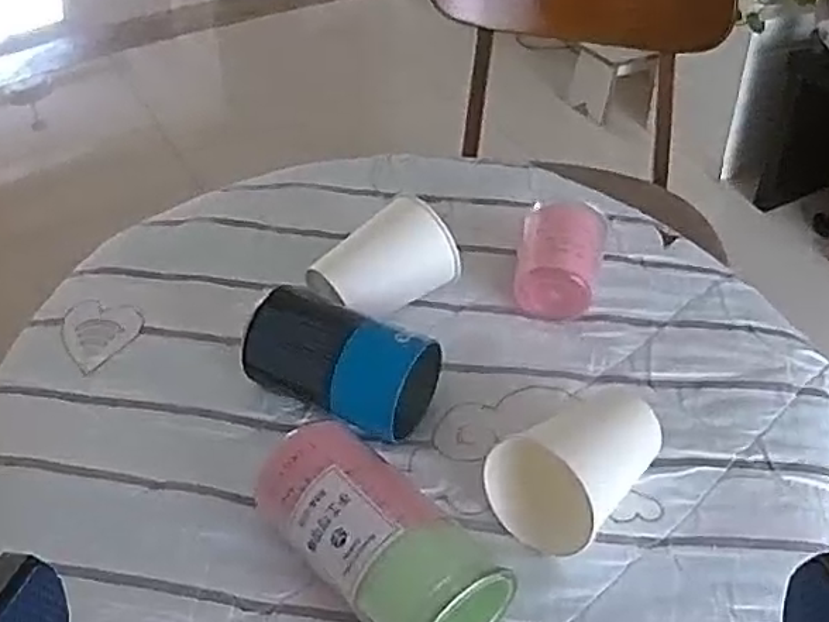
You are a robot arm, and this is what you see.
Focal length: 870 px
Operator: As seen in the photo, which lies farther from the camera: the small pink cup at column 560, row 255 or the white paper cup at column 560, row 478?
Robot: the small pink cup
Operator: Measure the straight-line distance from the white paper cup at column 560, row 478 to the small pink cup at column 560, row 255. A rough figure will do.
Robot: 19 centimeters
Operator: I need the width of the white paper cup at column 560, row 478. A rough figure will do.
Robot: 6 centimeters
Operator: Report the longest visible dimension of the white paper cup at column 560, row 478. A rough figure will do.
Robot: 10 centimeters
